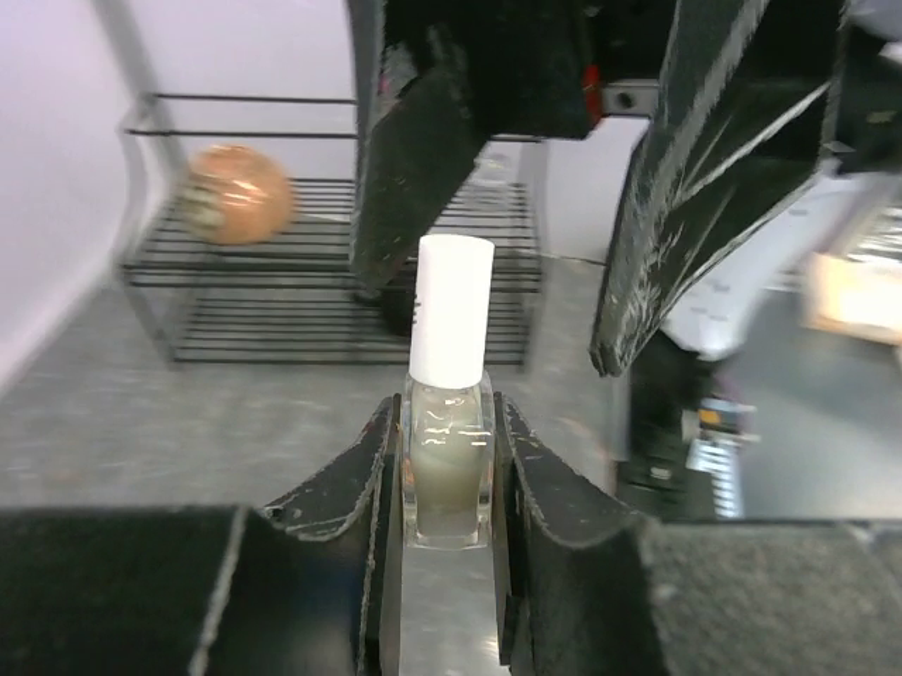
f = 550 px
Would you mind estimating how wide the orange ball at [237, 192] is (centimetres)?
11.6 cm

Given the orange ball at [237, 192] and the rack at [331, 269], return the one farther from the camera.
the rack

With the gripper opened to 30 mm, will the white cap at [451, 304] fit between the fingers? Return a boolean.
true

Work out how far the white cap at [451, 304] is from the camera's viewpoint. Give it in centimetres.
11.1 cm

